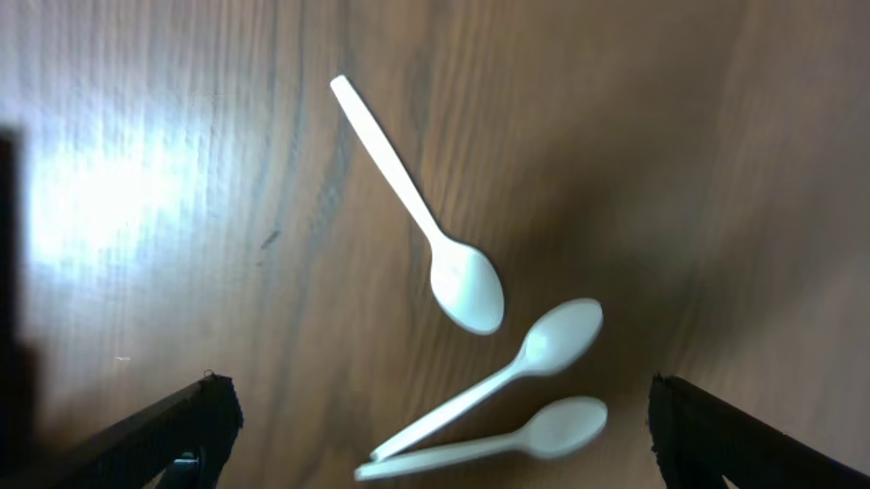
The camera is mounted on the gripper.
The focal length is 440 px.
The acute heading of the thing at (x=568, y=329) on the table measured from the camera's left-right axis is 36°.
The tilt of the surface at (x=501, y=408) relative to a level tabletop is 0°.
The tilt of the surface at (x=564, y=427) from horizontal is 1°.
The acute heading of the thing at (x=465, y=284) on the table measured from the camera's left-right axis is 64°.
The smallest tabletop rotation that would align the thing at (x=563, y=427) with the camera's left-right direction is 12°.
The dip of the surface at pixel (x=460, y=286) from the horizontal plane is 1°.
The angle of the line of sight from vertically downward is 15°.
